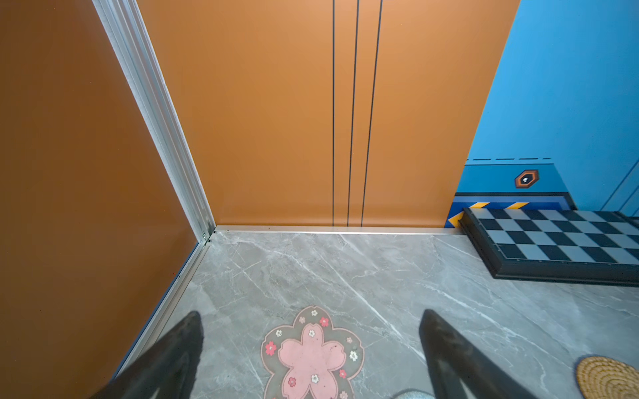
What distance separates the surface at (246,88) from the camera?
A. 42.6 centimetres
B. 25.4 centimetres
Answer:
A
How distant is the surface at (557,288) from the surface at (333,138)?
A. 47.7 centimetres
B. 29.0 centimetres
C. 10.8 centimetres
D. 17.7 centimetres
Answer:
A
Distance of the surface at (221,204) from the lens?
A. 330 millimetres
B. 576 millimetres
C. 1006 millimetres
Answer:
B
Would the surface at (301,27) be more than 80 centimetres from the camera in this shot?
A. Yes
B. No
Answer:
B
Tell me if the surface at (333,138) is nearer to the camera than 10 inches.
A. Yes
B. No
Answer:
B
